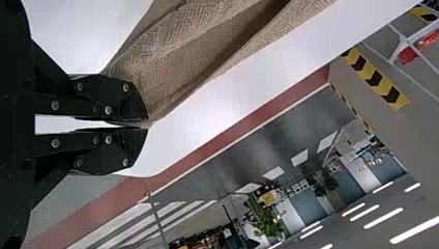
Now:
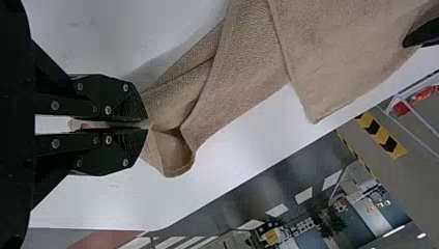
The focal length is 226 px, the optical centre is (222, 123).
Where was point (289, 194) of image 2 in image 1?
[285, 157]
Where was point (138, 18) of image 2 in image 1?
out of view
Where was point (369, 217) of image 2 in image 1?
[360, 175]
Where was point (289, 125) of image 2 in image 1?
[305, 24]
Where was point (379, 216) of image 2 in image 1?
[370, 174]
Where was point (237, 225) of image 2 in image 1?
[235, 189]
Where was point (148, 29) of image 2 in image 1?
out of view
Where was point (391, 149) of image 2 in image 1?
[394, 100]
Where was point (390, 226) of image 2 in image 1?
[380, 183]
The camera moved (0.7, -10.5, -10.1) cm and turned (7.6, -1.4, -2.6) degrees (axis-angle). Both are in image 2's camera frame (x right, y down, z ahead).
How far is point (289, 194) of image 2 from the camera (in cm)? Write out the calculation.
Match in image 1: (285, 157)
Lens distortion: small
Corrected for the turn = (285, 157) rotated by (-7.6, 1.4, 2.6) degrees = (291, 192)
Shift in x = 291 − 289 = 2 px, too small to triangulate
Depth ≈ 569.4 cm
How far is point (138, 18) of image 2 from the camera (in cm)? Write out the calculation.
Match in image 1: out of view, so can't triangulate
Depth ≈ 22.4 cm
